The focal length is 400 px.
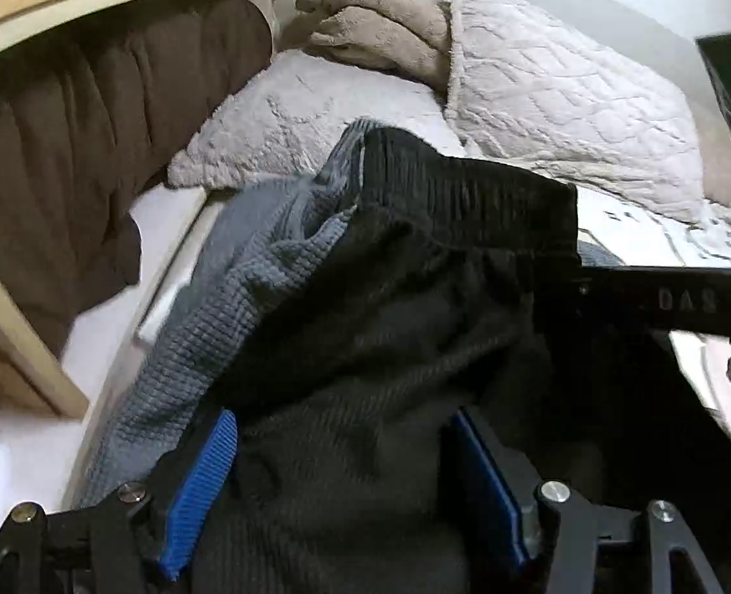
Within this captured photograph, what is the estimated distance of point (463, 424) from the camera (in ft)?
0.34

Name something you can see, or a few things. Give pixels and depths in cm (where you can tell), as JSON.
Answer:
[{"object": "grey waffle-knit garment", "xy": [227, 294]}, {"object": "brown cushion", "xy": [98, 140], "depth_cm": 24.9}]

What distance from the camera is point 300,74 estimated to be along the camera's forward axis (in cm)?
57.9

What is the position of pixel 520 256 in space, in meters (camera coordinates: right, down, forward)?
(0.066, -0.018, 0.160)

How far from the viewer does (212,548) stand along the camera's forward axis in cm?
7.1

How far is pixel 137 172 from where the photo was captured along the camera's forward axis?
0.33 meters

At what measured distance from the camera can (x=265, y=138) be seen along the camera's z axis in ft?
1.44

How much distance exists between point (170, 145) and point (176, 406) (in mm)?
398

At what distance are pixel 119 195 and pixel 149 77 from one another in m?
0.13

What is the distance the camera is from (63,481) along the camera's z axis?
206mm

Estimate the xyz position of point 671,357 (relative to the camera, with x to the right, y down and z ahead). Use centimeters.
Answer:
(13.5, 2.5, 13.4)

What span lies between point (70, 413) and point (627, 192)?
3.022ft

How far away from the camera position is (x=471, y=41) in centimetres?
59.5

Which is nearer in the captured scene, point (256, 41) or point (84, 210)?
point (84, 210)

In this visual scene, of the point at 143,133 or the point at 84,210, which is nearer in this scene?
the point at 84,210

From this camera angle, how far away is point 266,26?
590mm

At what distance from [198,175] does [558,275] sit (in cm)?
41.4

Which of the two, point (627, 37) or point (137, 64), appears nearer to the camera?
point (137, 64)
